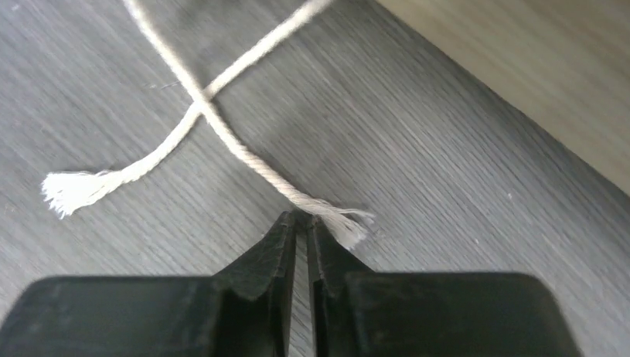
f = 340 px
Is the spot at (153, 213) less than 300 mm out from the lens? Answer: yes
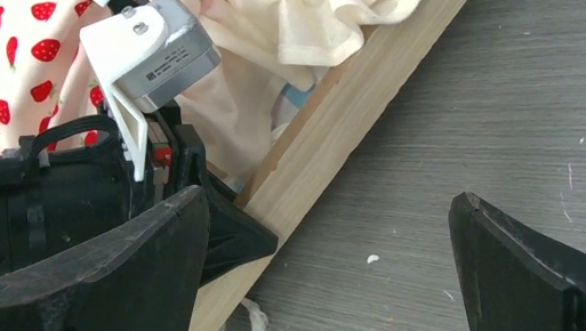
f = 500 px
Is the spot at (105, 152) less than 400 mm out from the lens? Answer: yes
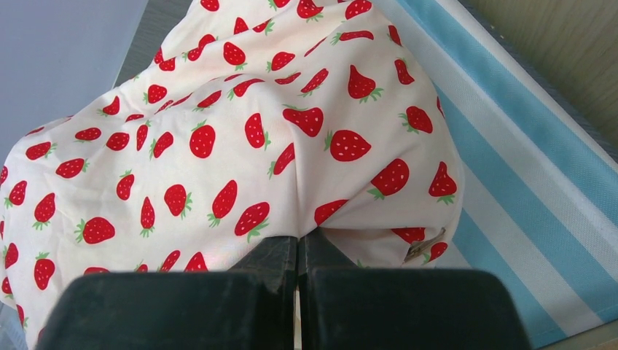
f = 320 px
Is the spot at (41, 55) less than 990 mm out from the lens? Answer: yes
